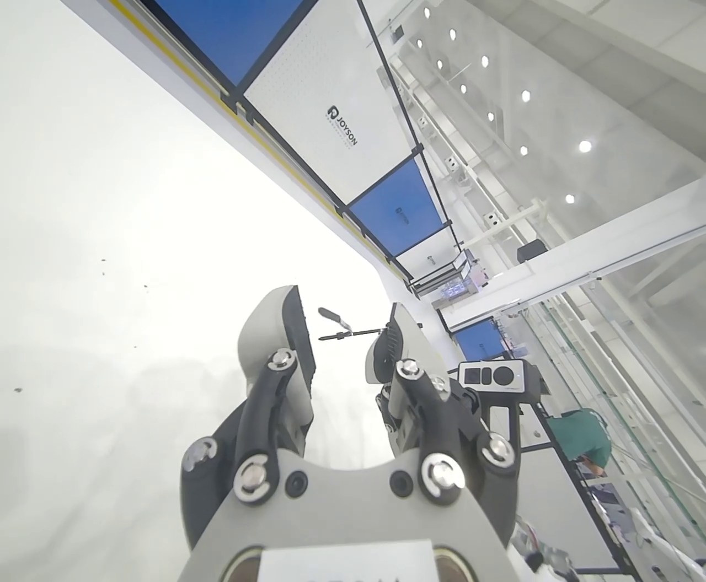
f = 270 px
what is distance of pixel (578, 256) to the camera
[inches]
Around 138.4 in.
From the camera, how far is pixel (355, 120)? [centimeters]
Around 190.5 cm.
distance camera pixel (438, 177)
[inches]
Around 202.2 in.
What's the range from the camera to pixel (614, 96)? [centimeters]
Around 269.0 cm.
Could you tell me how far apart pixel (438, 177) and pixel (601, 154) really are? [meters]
Around 2.531 m.
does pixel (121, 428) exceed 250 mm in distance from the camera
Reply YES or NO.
NO.
